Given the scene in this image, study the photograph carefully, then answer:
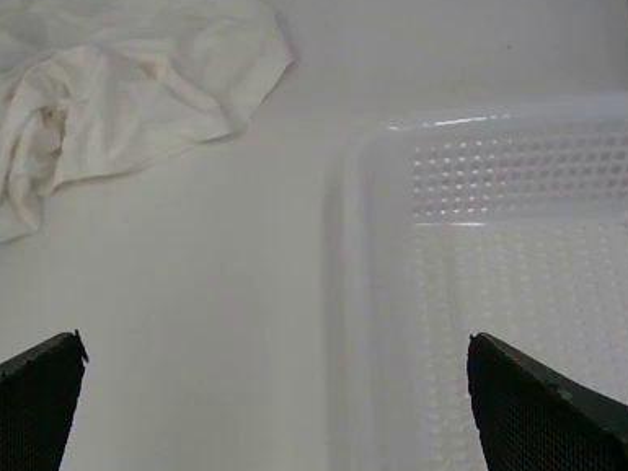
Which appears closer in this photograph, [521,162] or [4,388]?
[4,388]

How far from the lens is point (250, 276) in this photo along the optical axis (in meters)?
0.529

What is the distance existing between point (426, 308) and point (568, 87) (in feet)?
0.823

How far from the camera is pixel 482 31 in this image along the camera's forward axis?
0.623 m

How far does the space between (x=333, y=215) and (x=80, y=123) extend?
242 mm

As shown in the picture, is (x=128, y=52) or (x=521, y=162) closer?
(x=521, y=162)

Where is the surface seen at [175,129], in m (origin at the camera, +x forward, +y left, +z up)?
(0.588, 0.128, 0.098)

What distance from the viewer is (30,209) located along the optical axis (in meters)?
0.572

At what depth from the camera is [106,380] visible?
50.0 cm

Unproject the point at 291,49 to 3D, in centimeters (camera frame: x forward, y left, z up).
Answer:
(63.7, 2.3, 18.4)

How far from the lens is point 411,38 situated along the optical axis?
628 millimetres

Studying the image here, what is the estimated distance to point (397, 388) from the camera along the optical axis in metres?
0.473

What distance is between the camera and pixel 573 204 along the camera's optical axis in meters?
0.516

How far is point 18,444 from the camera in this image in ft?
0.367

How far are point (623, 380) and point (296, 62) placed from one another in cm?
40.0

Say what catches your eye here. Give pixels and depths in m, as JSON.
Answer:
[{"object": "white perforated basket", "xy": [371, 398], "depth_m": 0.372}]

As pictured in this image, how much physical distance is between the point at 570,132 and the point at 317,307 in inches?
8.90

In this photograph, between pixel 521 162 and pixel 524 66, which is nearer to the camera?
pixel 521 162
